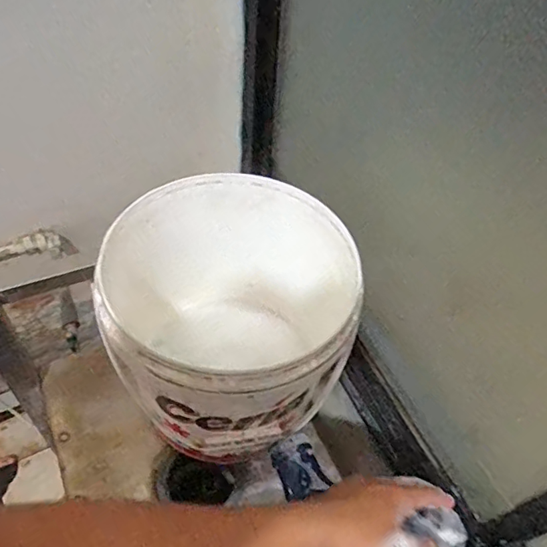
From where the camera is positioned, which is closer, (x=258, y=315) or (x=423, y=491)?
(x=423, y=491)

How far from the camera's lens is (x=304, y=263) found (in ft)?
2.52

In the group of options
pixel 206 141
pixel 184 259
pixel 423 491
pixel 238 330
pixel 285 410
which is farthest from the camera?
pixel 206 141

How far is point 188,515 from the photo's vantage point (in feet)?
1.29

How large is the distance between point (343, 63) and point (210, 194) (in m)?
0.27

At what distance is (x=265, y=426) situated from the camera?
0.62m

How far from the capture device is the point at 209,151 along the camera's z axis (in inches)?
43.65

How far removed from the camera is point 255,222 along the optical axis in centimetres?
72.3

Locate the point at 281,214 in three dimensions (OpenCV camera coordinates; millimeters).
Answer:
(11, -85, 706)

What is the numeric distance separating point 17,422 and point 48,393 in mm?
821

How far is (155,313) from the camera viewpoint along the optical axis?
32.41 inches

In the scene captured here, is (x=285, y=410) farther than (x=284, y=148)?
No

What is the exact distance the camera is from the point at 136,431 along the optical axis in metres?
0.73

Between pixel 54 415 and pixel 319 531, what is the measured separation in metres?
0.49

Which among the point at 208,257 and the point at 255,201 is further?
the point at 208,257

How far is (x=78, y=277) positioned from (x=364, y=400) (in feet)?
1.57

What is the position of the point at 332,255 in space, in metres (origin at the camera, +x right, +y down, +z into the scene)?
(0.089, -0.028, 0.745)

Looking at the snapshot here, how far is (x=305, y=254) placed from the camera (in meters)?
0.76

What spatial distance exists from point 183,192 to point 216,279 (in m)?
0.18

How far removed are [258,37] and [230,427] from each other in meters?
0.56

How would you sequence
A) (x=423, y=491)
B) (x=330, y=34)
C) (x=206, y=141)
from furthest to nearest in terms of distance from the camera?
(x=206, y=141)
(x=330, y=34)
(x=423, y=491)

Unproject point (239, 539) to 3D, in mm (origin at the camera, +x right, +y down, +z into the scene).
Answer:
(-27, 216, 400)

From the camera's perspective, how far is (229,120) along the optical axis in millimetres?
1073
